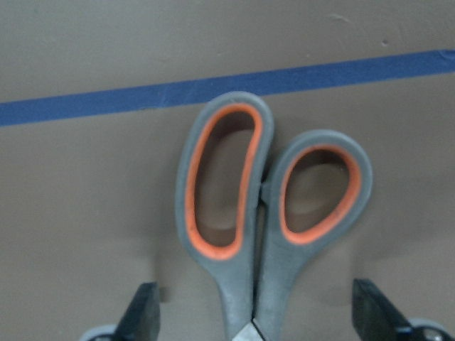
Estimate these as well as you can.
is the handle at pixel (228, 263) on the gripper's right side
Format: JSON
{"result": false}

